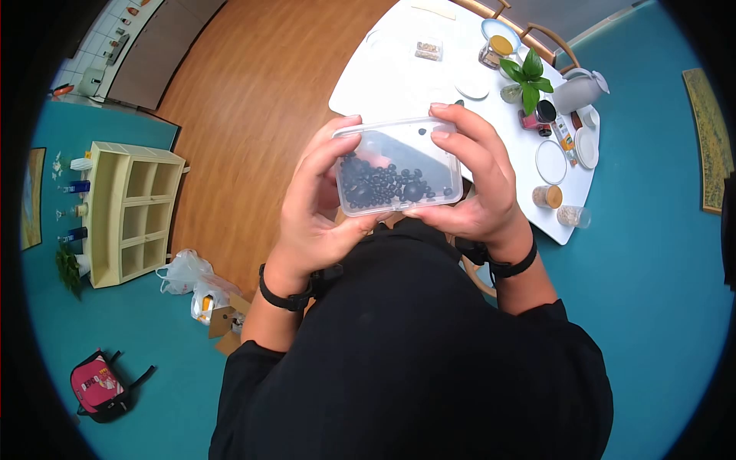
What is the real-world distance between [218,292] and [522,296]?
1.723 m

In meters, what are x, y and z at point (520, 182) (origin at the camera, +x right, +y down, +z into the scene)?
(0.548, -0.200, 0.794)

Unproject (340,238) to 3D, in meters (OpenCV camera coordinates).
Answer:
(-0.036, 0.005, 0.207)

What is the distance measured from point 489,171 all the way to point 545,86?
31.04 inches

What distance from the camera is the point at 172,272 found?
4.169 feet

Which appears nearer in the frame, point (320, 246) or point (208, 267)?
point (320, 246)

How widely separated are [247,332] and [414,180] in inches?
12.87

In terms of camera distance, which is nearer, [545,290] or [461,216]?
[461,216]

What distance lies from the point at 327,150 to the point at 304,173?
0.025 meters

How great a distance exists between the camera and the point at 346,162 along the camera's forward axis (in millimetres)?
201

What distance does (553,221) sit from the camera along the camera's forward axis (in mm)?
831

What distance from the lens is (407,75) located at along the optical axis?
28.37 inches

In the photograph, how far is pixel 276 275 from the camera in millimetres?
247

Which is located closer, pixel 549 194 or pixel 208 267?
pixel 549 194

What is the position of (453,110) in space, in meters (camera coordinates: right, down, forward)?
(0.056, -0.095, 0.159)

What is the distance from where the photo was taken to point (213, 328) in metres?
1.212

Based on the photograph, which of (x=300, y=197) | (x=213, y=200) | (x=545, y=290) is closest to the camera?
(x=300, y=197)

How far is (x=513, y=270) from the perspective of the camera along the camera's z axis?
0.888ft

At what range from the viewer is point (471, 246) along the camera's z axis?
302 millimetres

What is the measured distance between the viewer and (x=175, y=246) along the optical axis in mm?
1565

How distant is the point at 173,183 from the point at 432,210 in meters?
2.147

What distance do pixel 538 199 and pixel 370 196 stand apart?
876 mm

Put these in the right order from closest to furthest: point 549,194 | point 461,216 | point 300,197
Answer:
point 300,197 → point 461,216 → point 549,194
